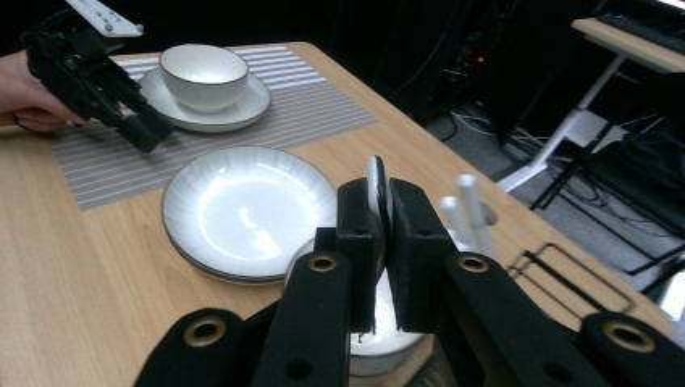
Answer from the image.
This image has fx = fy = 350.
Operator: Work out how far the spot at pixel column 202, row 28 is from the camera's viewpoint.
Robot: 1.470 m
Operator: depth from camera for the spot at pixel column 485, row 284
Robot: 0.065 m
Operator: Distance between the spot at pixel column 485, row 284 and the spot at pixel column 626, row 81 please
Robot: 1.846 m
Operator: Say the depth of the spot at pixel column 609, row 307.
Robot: 0.431 m
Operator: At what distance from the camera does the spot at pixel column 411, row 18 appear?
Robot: 1.429 m
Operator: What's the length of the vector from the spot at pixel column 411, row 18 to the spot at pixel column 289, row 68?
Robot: 0.961 m
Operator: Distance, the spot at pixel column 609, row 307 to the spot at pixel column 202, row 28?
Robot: 1.620 m
